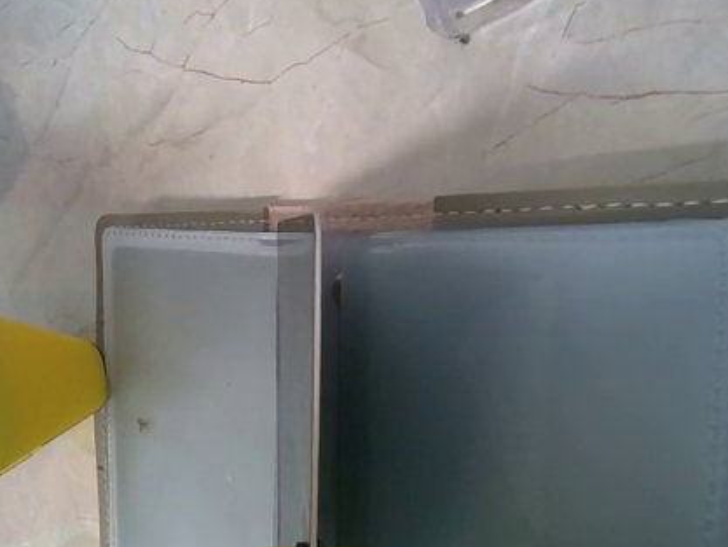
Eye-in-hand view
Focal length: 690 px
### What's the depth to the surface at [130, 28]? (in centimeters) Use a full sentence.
The camera is separated from the surface at [130, 28] by 17.5 cm.

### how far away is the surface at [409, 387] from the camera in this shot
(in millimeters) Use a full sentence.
The surface at [409, 387] has a depth from the camera of 116 mm.

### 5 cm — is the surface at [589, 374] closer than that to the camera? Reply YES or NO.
NO

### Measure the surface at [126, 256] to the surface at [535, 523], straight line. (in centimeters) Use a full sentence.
The distance from the surface at [126, 256] to the surface at [535, 523] is 11.3 cm.

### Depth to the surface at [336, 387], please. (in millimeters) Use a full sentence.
The z-distance from the camera to the surface at [336, 387] is 126 mm.

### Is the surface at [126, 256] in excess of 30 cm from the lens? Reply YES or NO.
NO

